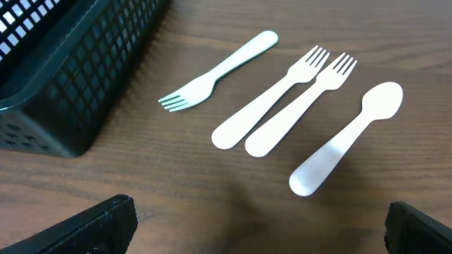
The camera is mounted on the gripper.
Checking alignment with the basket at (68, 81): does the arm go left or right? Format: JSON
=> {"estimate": "left"}
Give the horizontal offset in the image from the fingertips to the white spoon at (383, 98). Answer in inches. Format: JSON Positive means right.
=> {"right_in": 5.0}
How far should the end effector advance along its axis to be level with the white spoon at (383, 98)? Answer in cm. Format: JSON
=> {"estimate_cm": 19.0}
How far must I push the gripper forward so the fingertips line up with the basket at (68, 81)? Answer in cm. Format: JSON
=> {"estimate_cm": 9.2}
